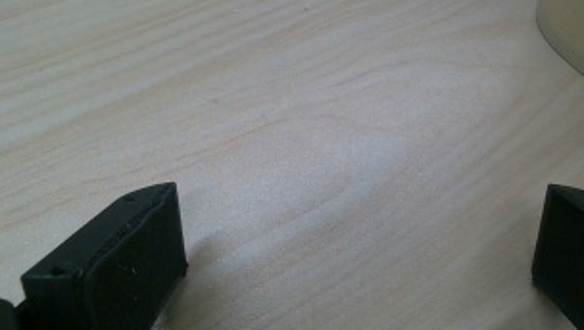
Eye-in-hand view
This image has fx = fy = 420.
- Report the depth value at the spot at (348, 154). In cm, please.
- Roughly 14.8 cm
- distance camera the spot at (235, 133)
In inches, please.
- Roughly 6.1 in
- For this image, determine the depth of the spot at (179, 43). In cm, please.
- Roughly 17.7 cm
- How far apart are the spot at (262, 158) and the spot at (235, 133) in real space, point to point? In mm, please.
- Roughly 15 mm
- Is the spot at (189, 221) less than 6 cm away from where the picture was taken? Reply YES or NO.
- NO
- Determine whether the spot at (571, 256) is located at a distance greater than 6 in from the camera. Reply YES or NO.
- NO
